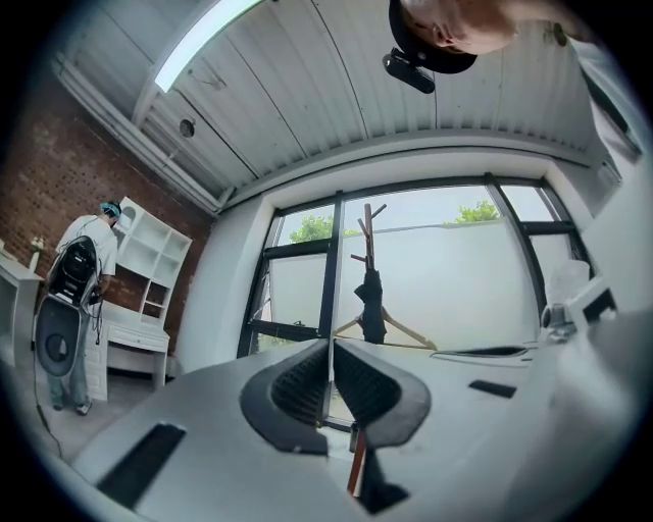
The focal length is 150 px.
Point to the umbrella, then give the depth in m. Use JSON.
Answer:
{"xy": [371, 307], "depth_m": 0.478}

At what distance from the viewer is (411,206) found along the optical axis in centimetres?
132.8

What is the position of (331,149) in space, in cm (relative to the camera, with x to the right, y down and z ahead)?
(2.9, -120.2, 143.6)

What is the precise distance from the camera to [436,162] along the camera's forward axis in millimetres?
1111

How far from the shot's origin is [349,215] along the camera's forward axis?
1581 mm

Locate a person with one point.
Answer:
[105,245]

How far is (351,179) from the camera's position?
1472mm

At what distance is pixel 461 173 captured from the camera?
3.678ft

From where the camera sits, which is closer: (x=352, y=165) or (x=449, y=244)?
(x=449, y=244)

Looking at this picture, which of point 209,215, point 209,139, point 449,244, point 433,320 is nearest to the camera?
point 433,320

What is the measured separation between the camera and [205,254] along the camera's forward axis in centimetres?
182.6

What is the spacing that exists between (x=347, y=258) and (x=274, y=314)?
0.974 meters

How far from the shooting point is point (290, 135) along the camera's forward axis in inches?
51.33

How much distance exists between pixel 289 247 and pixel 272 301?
628 millimetres

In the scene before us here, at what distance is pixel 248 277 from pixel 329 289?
2.946ft

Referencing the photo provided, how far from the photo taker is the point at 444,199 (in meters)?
1.213

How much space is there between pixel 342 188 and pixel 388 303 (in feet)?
4.147

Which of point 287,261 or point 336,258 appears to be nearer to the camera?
point 336,258

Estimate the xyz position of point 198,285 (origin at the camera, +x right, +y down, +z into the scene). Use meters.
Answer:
(-1.644, 0.317, 1.593)
